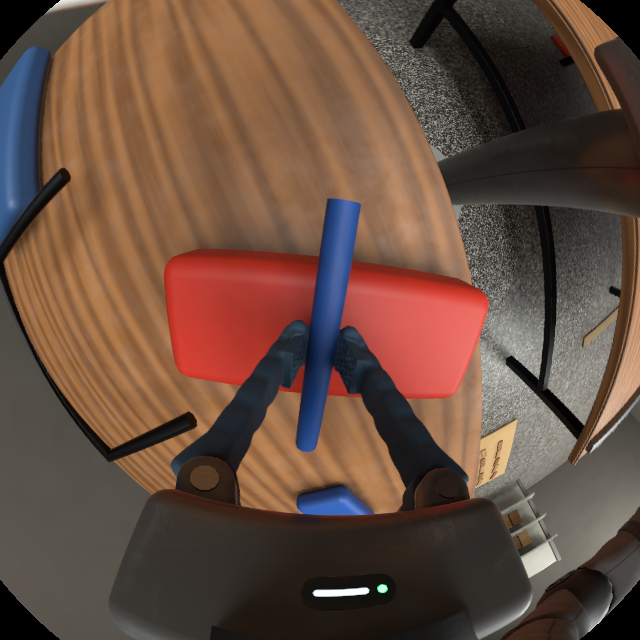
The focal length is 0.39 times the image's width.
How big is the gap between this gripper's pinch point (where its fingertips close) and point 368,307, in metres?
0.06

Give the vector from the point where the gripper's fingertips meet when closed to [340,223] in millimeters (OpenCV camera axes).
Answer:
(10, -70, -47)

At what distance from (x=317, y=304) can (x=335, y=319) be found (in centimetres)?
1.4

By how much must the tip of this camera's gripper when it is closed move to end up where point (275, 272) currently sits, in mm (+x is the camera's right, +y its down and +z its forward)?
(-38, -57, 27)

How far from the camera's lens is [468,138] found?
852 millimetres

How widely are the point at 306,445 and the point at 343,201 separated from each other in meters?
0.19

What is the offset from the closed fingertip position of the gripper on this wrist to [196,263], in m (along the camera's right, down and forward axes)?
(-0.112, -0.068, 0.024)

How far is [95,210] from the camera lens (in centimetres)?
23.3

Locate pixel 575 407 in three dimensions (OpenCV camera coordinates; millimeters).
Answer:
(3007, 1030, 1670)

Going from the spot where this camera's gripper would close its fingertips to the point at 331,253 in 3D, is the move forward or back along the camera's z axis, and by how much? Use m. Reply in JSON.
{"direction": "back", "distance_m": 0.040}

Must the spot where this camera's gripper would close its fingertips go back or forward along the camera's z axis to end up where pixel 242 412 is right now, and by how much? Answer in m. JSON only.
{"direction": "back", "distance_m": 0.086}

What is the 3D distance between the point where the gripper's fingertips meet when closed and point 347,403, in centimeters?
21.1

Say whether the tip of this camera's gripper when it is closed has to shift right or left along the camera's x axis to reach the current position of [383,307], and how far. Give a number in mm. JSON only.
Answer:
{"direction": "right", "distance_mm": 54}

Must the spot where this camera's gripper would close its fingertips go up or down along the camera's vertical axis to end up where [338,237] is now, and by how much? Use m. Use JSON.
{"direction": "up", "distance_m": 0.062}

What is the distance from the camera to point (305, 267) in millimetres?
207

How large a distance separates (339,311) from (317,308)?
0.01m

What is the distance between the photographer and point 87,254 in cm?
25.7

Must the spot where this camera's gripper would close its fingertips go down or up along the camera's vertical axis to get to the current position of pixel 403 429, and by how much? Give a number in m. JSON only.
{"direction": "down", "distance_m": 0.029}

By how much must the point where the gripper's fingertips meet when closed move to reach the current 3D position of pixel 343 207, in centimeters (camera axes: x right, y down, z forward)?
(1.2, -7.8, -5.1)

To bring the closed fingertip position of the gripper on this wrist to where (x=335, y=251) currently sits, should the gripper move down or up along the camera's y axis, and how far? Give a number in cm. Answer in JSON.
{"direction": "up", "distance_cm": 5.5}
